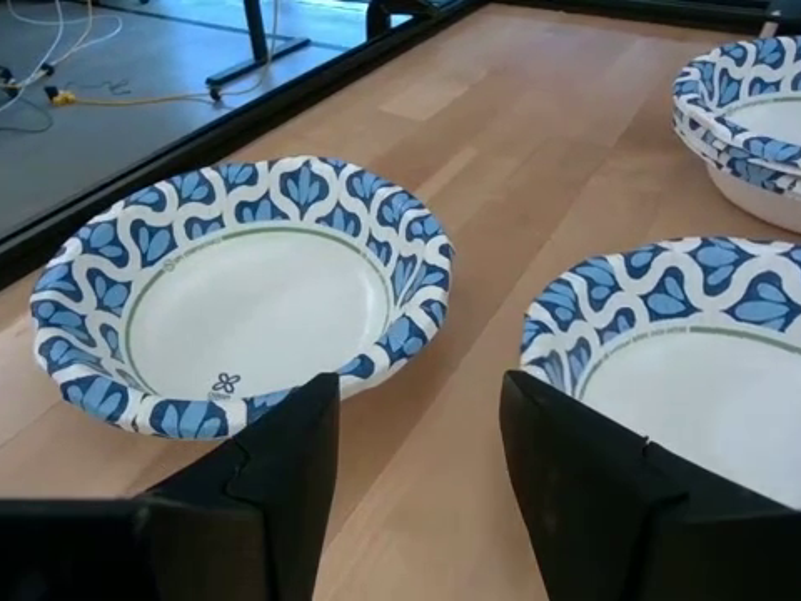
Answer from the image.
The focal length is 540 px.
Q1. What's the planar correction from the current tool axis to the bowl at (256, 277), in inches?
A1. 2.8 inches to the left / 1.0 inches down

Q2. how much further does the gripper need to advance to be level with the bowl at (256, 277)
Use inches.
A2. 6.8 inches

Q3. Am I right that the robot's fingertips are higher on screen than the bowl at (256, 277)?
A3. no

